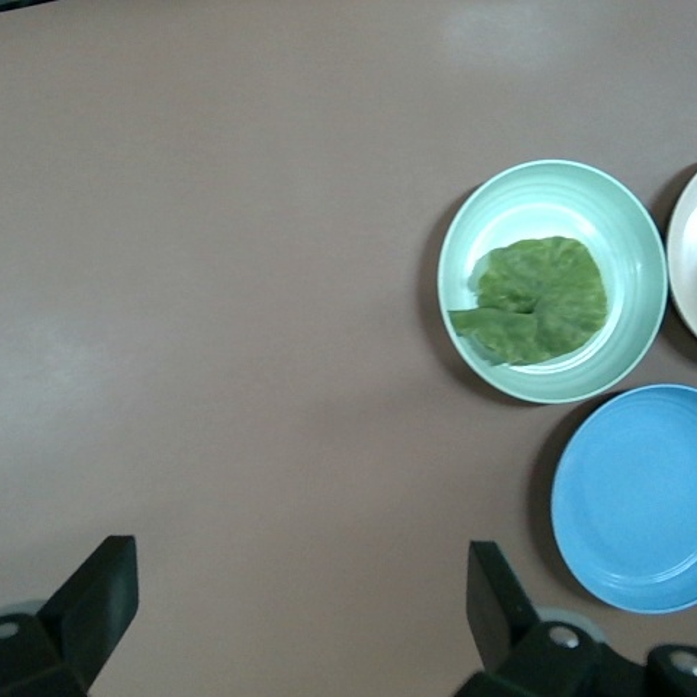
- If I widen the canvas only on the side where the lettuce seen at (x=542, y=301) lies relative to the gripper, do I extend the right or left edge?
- Right.
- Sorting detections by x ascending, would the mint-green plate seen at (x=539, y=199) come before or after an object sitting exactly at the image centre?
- After.
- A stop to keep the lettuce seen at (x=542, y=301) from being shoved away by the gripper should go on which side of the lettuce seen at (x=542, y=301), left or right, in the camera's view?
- Right.
